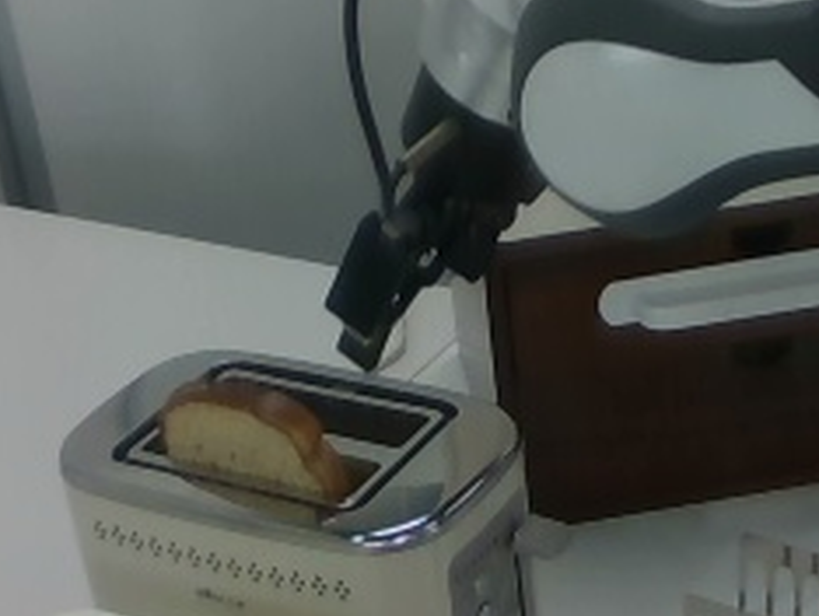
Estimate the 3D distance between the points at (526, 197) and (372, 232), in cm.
7.2
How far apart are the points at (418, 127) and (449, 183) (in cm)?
2.8
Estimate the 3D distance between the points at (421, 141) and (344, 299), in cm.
8.3
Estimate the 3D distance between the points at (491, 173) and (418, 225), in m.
0.044
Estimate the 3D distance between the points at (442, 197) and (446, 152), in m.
0.025
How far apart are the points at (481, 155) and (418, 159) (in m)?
0.035
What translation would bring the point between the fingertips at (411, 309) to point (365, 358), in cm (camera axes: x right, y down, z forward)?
-1.9, 2.7, -4.3
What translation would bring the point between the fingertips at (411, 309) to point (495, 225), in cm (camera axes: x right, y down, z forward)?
4.2, -4.2, 0.0
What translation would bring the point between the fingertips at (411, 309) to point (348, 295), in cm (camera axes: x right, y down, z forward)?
-2.4, -0.1, -8.3
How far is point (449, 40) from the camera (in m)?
0.901
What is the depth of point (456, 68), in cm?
90.5
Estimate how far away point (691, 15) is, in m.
0.742
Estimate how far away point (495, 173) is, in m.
0.944
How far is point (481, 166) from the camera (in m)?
0.942
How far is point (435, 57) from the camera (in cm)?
91.4
